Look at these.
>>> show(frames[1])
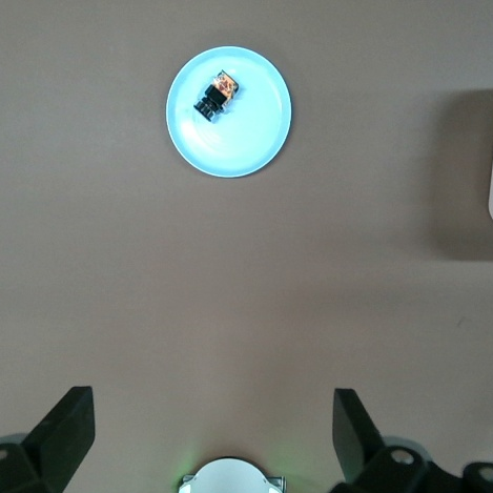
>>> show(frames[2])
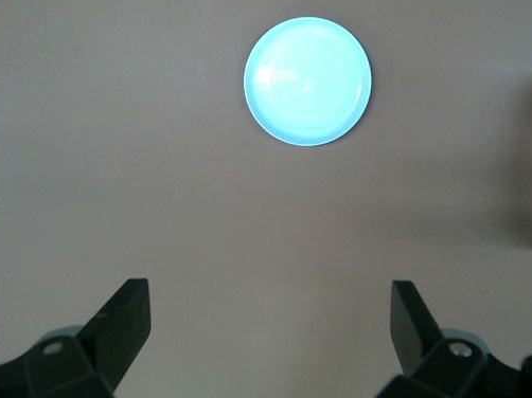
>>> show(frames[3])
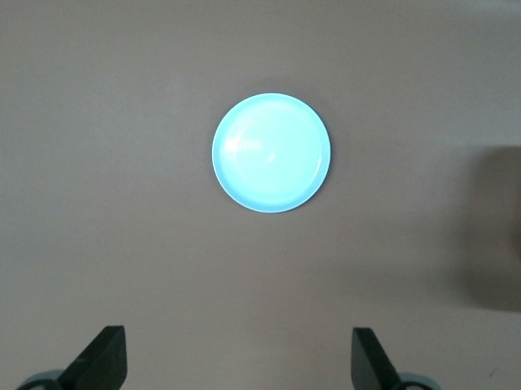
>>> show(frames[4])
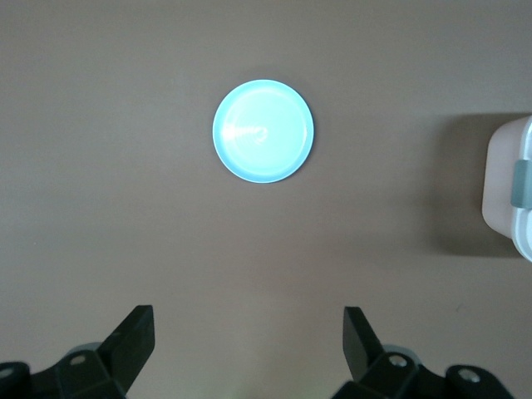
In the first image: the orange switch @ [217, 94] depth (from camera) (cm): 58.7
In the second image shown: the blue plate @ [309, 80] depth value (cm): 61.0
